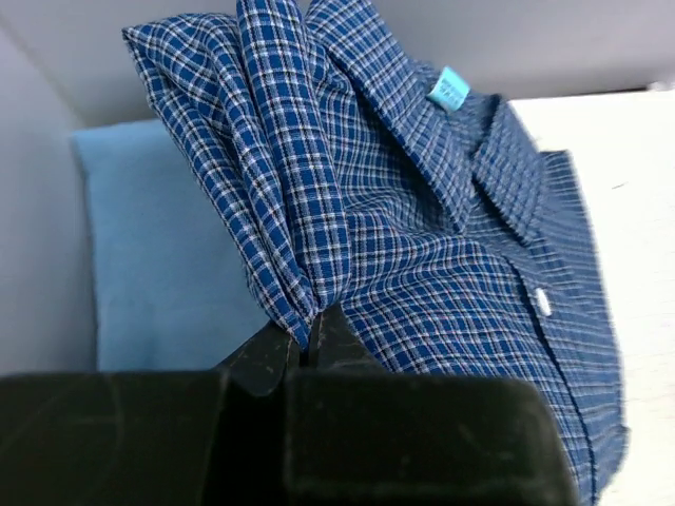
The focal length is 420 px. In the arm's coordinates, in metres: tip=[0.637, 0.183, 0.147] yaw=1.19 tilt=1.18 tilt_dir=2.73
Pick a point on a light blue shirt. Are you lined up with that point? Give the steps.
Light blue shirt: pixel (158, 253)
Going straight down, the gripper lands at: (314, 303)
Error right in the image ≈ -0.097 m
Error up in the image ≈ 0.052 m
Image right, in the arm's axes = (cos(yaw), sin(yaw)) = (cos(1.19), sin(1.19)) = (0.372, 0.928)
Image up, in the arm's axes = (-sin(yaw), cos(yaw)) = (-0.928, 0.372)
Move = error right × image right + error up × image up = -0.097 × (0.372, 0.928) + 0.052 × (-0.928, 0.372) = (-0.084, -0.071) m
Target = tip + move = (0.637, 0.183) + (-0.084, -0.071) = (0.553, 0.112) m
Distance to move = √((-0.084)² + (-0.071)²) = 0.110 m
Lined up (within 0.02 m)? 0.110 ≥ 0.02, so no
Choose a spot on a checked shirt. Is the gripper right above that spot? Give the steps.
Checked shirt: pixel (422, 253)
Going straight down, the gripper lands at: (314, 303)
Error right in the image ≈ 0.044 m
Error up in the image ≈ 0.024 m
Image right, in the arm's axes = (cos(yaw), sin(yaw)) = (cos(1.19), sin(1.19)) = (0.372, 0.928)
Image up, in the arm's axes = (-sin(yaw), cos(yaw)) = (-0.928, 0.372)
Move = error right × image right + error up × image up = 0.044 × (0.372, 0.928) + 0.024 × (-0.928, 0.372) = (-0.006, 0.050) m
Target = tip + move = (0.637, 0.183) + (-0.006, 0.050) = (0.631, 0.233) m
Distance to move = √((-0.006)² + 0.050²) = 0.050 m
Lined up (within 0.02 m)? 0.050 ≥ 0.02, so no
